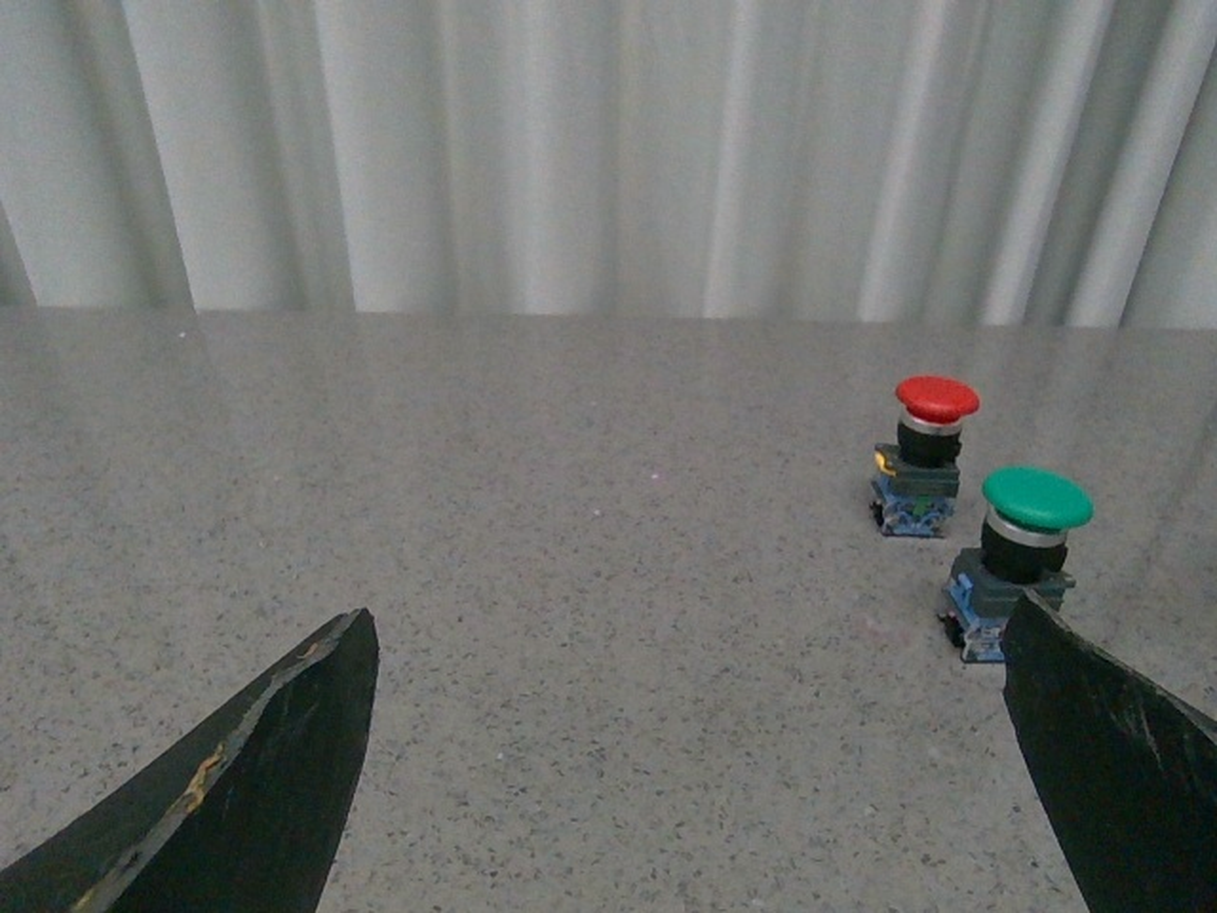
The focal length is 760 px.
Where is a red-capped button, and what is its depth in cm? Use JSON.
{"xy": [940, 400], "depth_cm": 35.5}
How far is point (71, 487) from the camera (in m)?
0.424
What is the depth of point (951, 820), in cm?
24.6
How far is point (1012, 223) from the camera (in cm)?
66.0
